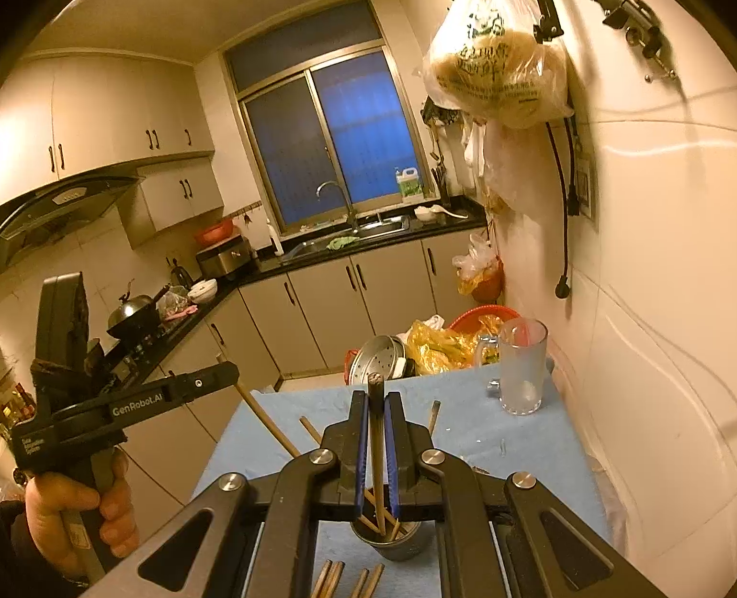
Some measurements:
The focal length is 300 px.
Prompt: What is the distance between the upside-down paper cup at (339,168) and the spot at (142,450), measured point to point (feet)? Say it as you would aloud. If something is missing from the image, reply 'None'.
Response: None

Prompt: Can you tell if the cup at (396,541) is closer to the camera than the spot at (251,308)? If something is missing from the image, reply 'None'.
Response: Yes

